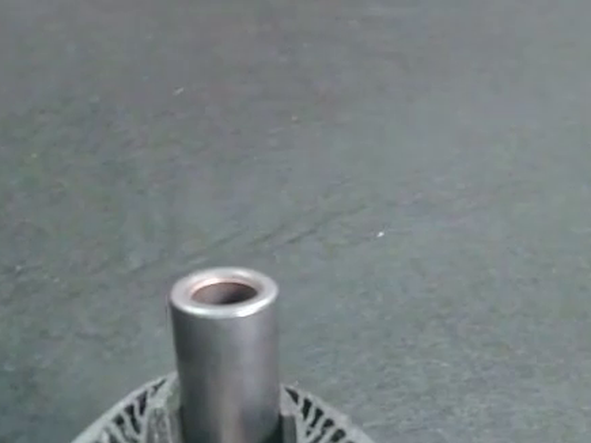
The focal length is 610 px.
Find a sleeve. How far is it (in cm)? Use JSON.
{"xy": [223, 353], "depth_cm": 10.9}
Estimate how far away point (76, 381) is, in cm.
18.8
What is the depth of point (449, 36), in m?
0.312
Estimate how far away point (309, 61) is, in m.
0.283
